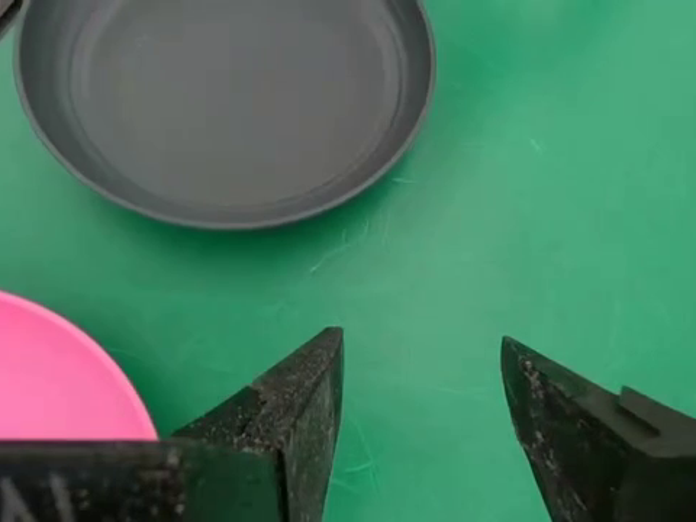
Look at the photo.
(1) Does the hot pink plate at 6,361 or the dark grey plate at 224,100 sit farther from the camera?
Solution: The dark grey plate, by depth.
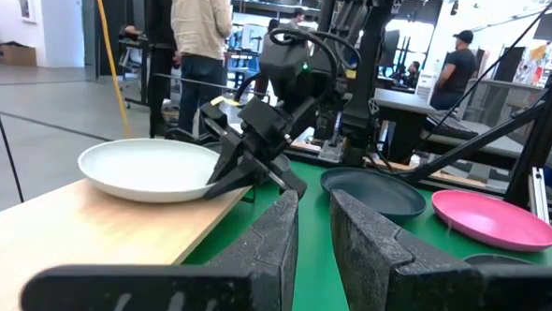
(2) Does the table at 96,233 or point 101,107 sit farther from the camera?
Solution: Point 101,107, by depth.
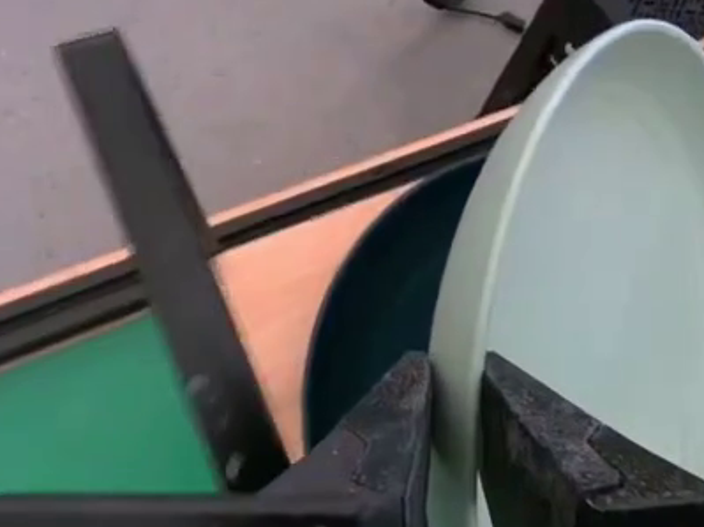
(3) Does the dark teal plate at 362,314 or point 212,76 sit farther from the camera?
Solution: Point 212,76, by depth.
